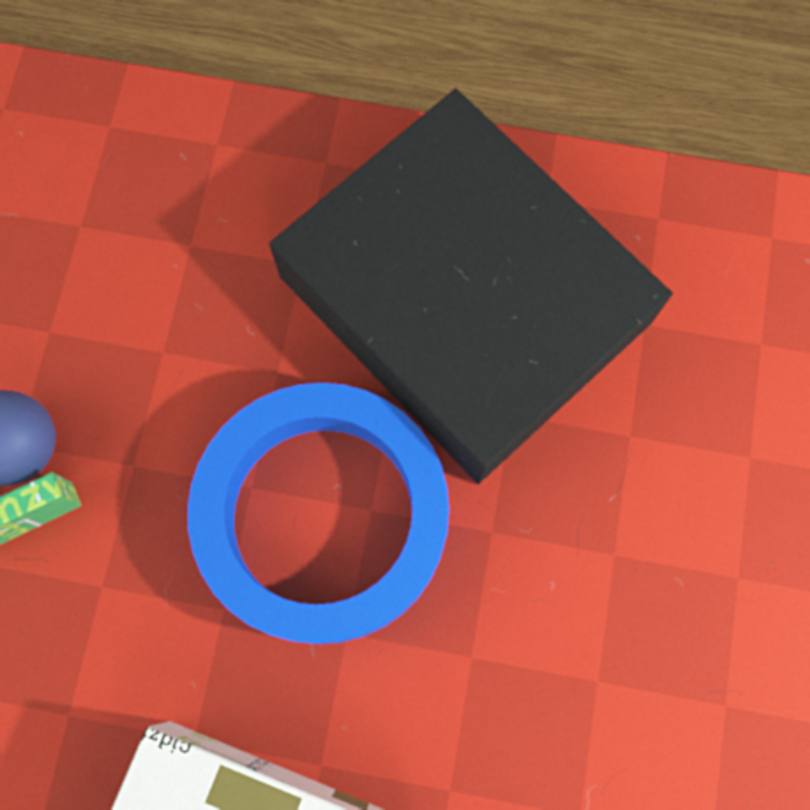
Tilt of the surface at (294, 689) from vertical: 90°
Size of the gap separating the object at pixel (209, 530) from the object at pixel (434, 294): 0.5 cm
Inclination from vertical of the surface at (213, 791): 90°
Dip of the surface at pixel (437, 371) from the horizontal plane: 0°
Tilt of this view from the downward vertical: 15°
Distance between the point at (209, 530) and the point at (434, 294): 13.2 cm
